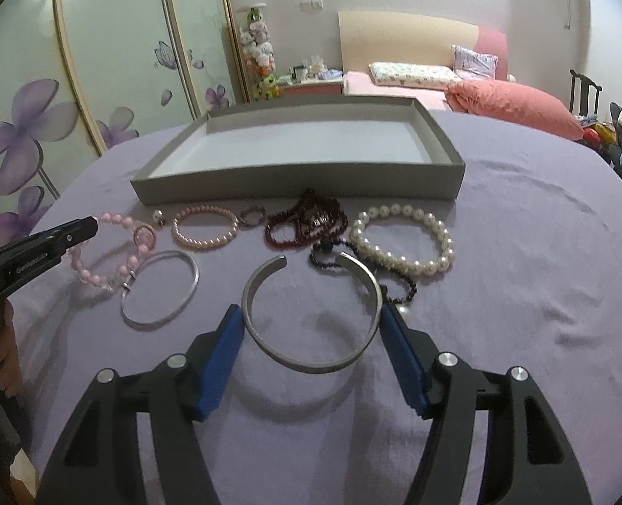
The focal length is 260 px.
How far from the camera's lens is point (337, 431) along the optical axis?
104 millimetres

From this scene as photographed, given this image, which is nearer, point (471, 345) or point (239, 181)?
point (471, 345)

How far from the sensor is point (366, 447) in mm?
96

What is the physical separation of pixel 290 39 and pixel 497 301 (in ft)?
7.63

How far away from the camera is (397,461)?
89 millimetres

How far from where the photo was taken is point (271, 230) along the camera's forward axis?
20.0 centimetres

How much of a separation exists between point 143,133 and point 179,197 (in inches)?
44.46

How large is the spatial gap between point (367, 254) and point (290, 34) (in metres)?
2.27

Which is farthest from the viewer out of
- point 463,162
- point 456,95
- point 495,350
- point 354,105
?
point 456,95

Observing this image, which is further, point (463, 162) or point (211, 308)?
point (463, 162)

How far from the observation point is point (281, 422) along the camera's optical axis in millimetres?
109

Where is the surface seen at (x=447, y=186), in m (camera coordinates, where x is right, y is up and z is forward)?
(0.112, 0.054, 0.191)

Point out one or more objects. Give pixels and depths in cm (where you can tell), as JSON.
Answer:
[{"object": "open silver cuff", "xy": [310, 312], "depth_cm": 15.0}, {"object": "grey tray", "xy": [297, 181], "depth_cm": 20.9}, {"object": "thin silver bangle", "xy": [160, 290]}, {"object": "small pink pearl bracelet", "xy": [205, 233]}, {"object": "white pearl bracelet", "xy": [404, 239]}, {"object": "ring", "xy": [252, 216]}]

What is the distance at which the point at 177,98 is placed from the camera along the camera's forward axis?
3.867ft

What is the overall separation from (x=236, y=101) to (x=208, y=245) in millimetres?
2166

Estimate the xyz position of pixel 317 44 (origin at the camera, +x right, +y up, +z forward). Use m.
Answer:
(0.046, 1.685, 1.640)

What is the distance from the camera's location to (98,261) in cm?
20.2

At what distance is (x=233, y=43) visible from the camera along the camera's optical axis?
158.0cm
